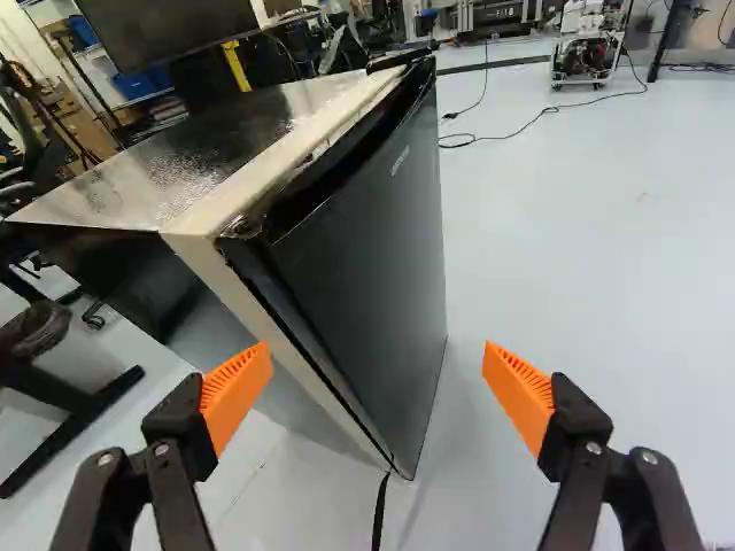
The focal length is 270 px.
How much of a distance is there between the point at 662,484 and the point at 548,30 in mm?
6186

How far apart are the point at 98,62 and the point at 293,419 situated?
15.844 ft

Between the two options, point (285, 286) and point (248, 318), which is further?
point (248, 318)

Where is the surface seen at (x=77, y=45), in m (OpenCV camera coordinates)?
(-3.052, -2.447, 2.564)

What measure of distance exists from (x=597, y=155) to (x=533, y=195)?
1.930 ft

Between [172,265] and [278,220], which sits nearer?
[278,220]

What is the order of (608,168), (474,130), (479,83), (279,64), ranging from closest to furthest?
(608,168) < (474,130) < (479,83) < (279,64)

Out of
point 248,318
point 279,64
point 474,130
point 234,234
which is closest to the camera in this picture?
point 234,234

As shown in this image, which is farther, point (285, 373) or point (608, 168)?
point (608, 168)

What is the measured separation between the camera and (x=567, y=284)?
103.0cm

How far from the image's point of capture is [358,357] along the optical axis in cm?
31.2

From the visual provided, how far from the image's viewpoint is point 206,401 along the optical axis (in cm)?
12.3

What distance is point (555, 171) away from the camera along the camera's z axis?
61.62 inches

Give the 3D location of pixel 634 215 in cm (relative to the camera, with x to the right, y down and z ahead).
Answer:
(115.5, -32.3, 121.7)

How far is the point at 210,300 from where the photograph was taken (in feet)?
0.808

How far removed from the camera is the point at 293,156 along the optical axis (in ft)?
0.758

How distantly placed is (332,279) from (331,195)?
7.0 cm

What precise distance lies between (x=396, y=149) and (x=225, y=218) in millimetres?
222

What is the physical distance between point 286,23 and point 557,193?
5473 mm

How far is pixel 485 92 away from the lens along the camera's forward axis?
2793 mm

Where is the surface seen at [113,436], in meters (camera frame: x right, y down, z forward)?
(-0.948, 0.536, 0.948)

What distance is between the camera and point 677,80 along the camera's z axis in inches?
84.91

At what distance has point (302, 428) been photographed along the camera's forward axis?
0.715m
